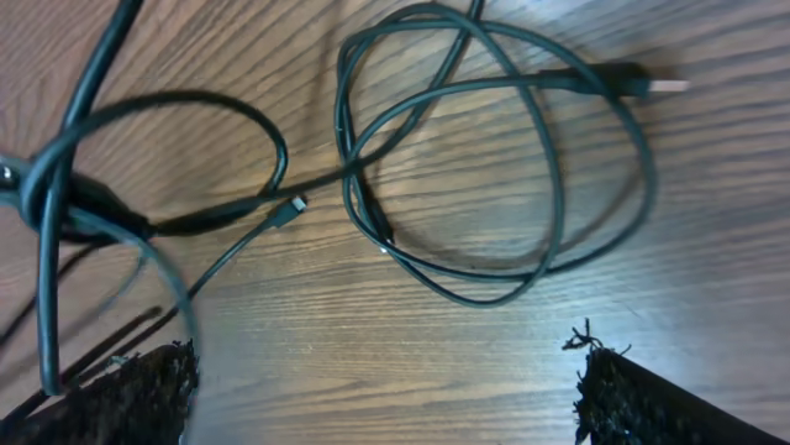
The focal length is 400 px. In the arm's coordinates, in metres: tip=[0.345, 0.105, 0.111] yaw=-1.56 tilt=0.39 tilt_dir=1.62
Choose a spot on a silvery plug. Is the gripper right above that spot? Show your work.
Silvery plug: pixel (653, 84)
Going straight down, the gripper lands at: (487, 195)
Error right in the picture ~ 0.058 m
Error up in the picture ~ 0.054 m
Picture right, in the arm's axes = (cos(yaw), sin(yaw)) = (cos(-1.56), sin(-1.56)) = (0.011, -1.000)
Picture up, in the arm's axes = (-sin(yaw), cos(yaw)) = (1.000, 0.011)
Move = error right * picture right + error up * picture up = 0.058 * (0.011, -1.000) + 0.054 * (1.000, 0.011) = (0.055, -0.057) m
Target = tip + move = (0.345, 0.105) + (0.055, -0.057) = (0.400, 0.048) m
Distance to move = sqrt(0.055**2 + (-0.057)**2) = 0.079 m
Lined up (within 0.02 m)? 0.079 >= 0.02, so no
